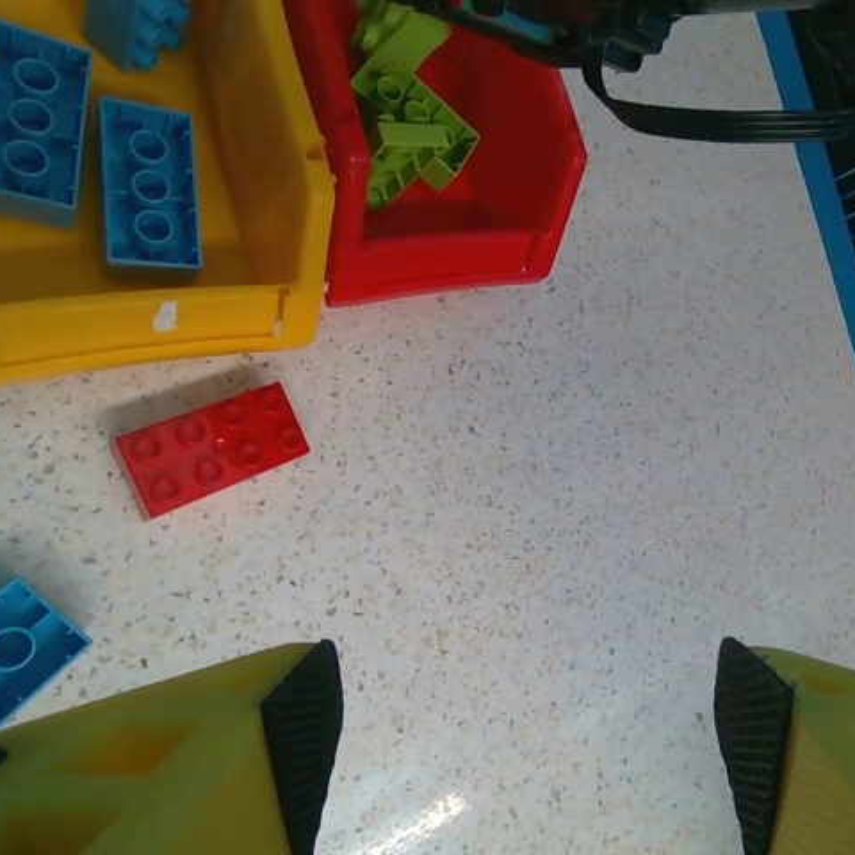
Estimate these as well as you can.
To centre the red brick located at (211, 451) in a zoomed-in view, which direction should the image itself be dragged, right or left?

right

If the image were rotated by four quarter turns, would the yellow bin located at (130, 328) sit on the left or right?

left

